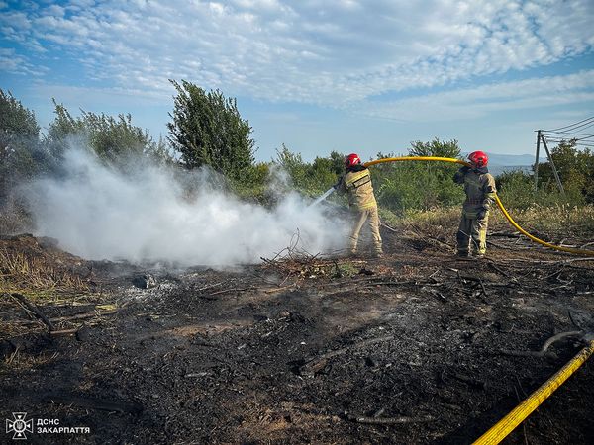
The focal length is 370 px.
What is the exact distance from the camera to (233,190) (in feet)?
40.3

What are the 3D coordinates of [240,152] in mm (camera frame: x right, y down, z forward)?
(-2009, -2463, 12914)

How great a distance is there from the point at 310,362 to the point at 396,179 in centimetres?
1080

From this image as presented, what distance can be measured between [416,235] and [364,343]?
19.2 feet

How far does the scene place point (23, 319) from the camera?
455 cm

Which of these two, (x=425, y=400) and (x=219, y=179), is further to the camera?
(x=219, y=179)

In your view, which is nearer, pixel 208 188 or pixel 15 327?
pixel 15 327

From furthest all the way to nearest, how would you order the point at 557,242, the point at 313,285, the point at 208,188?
the point at 208,188 → the point at 557,242 → the point at 313,285

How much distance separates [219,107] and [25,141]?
26.4 ft

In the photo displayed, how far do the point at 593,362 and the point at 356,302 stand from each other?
105 inches

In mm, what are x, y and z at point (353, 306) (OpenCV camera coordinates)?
(803, 1179, 5160)

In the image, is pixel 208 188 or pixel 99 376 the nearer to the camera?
pixel 99 376

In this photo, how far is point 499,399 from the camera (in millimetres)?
3047

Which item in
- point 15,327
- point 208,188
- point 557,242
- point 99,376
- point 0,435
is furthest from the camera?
point 208,188

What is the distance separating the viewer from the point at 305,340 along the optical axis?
4.18m

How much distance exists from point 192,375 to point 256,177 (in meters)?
10.7

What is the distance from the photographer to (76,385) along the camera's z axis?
3.29 meters

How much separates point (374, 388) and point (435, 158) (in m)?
5.84

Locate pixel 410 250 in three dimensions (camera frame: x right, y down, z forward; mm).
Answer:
(2630, 655, 8492)

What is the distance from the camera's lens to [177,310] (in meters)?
5.08

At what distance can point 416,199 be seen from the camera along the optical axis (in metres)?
13.1

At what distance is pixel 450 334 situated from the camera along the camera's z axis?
167 inches

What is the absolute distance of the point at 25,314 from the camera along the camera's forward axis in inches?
188
